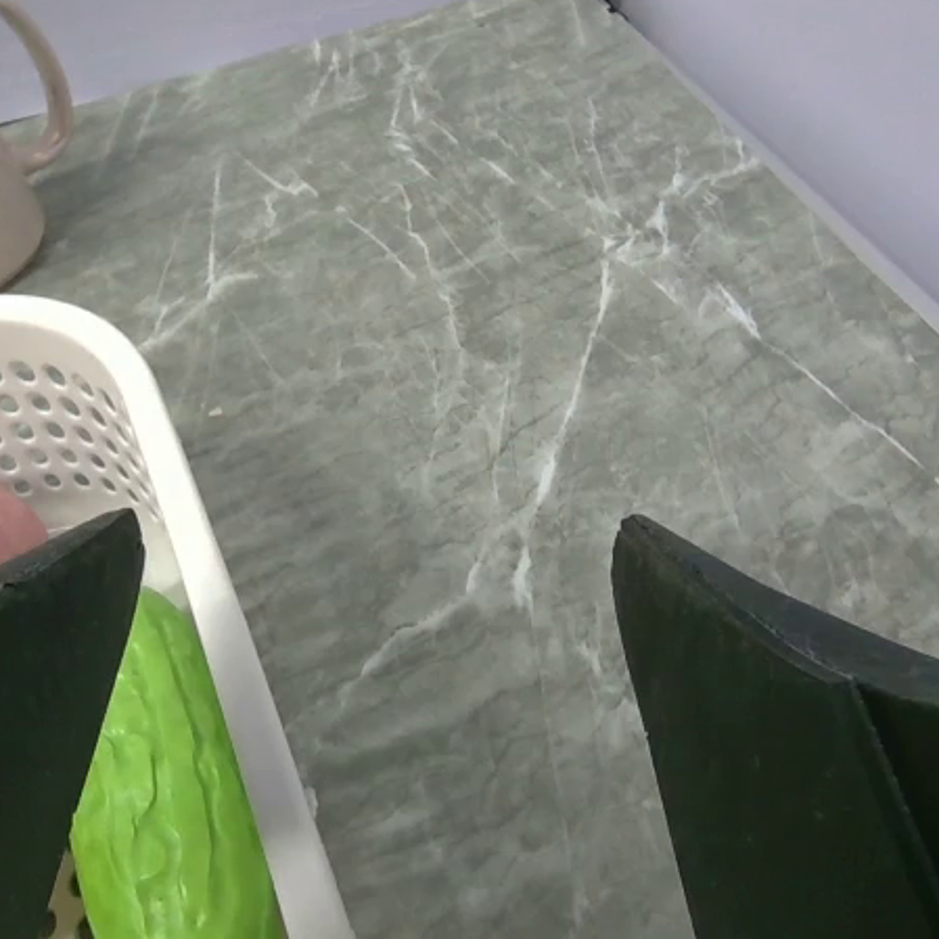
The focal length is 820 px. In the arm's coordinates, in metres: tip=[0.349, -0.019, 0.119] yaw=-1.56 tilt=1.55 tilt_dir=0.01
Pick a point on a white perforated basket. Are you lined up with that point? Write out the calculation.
White perforated basket: pixel (28, 394)
Where the gripper would land if lowered vertically: (440, 736)
Error right in the image ~ -0.122 m
Error up in the image ~ 0.091 m
Image right, in the arm's axes = (cos(yaw), sin(yaw)) = (cos(-1.56), sin(-1.56)) = (0.011, -1.000)
Image up, in the arm's axes = (-sin(yaw), cos(yaw)) = (1.000, 0.011)
Move = error right * image right + error up * image up = -0.122 * (0.011, -1.000) + 0.091 * (1.000, 0.011) = (0.090, 0.123) m
Goal = tip + move = (0.349, -0.019) + (0.090, 0.123) = (0.439, 0.104) m
Length of the move = sqrt(0.090**2 + 0.123**2) = 0.152 m
Lined up (within 0.02 m)? 0.152 >= 0.02, so no
